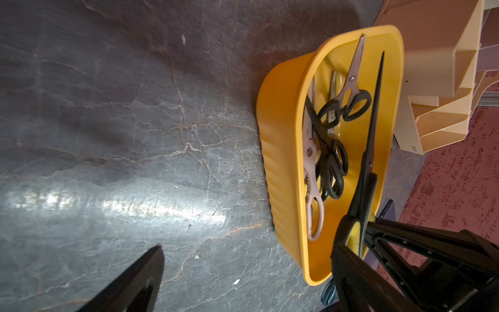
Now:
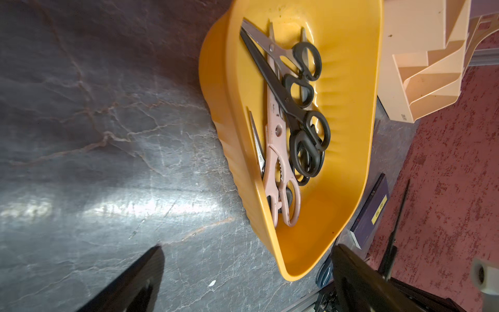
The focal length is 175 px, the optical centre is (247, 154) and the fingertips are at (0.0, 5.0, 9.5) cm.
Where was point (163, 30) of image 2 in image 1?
[236, 71]
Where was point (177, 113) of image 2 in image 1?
[235, 132]
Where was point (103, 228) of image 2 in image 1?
[170, 218]
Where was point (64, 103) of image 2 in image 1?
[166, 120]
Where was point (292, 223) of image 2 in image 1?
[313, 238]
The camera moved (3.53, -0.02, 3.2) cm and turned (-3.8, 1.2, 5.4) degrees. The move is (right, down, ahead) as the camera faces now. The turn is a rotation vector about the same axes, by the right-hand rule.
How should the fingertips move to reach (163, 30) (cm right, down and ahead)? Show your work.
Match in image 1: (236, 71)
Lens distortion: small
Without the rotation = (236, 71) rotated by (3.8, -1.2, -5.4) degrees = (223, 58)
Parallax in x = 223 - 163 = 60 px
Pixels from centre = 223 - 247 = -24 px
Depth = (focal length × move right - pixels from centre × move ahead) / parallax = (175 × 3.53 - (-24) × 3.2) / 60 = (617.75 - (-76.8)) / 60 = 694.55 / 60 = 11.6 cm
Right of the camera ≈ -5.6 cm
Down from the camera ≈ -7.7 cm
From the fingertips = (right, down, depth) - fingertips = (-5.6, -7.7, 11.6) - (0.0, 5.0, 9.5) = (-5.6, -12.7, 2.1) cm
Would the fingertips close on that exact spot? no
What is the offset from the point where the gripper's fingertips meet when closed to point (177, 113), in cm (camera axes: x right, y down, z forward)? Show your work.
Match in image 1: (235, 132)
Lens distortion: small
Without the rotation = (235, 132) rotated by (3.8, -1.2, -5.4) degrees = (229, 121)
Parallax in x = 229 - 177 = 52 px
Pixels from centre = 229 - 247 = -18 px
Depth = (focal length × move right - pixels from centre × move ahead) / parallax = (175 × 3.53 - (-18) × 3.2) / 52 = (617.75 - (-57.6)) / 52 = 675.35 / 52 = 13.0 cm
Right of the camera = (x - centre x) × depth / focal length = (177 - 247) × 13.0 / 175 = -5.2 cm
Down from the camera = (y - centre y) × depth / focal length = (113 - 154) × 13.0 / 175 = -3.0 cm
From the fingertips = (right, down, depth) - fingertips = (-5.2, -3.0, 13.0) - (0.0, 5.0, 9.5) = (-5.2, -8.0, 3.5) cm
Would the fingertips close on that exact spot? no
